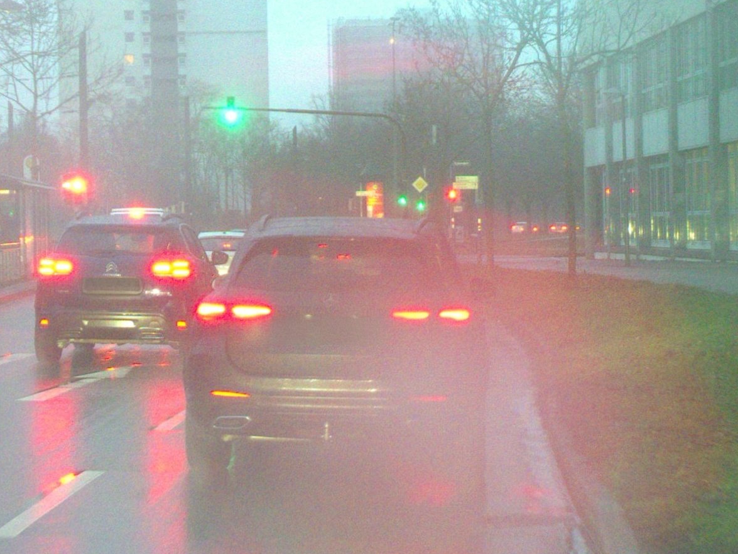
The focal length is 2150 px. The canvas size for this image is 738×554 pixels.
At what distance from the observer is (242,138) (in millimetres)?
12305

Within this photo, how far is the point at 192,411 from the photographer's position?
485 inches

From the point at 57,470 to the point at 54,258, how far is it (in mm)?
10570

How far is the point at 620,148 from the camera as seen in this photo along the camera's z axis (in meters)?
10.4

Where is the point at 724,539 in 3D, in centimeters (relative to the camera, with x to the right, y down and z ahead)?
(168, 124, 1031)

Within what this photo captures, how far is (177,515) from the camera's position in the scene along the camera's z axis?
12.2m

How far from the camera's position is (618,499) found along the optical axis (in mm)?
11916

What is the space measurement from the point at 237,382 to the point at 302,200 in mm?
1101

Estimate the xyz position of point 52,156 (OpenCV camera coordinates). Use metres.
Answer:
(-9.50, -3.58, 64.28)

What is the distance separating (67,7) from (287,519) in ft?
89.1

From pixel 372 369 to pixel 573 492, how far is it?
7.01 ft

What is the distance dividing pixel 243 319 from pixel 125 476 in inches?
44.1

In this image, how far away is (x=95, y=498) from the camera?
12.1 m

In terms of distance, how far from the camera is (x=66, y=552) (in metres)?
10.2

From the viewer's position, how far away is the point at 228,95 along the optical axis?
1221 cm

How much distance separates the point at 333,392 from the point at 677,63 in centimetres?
310

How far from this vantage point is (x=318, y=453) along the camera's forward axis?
1236 centimetres

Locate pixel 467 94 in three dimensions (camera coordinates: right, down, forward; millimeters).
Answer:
(476, -874, 10397)
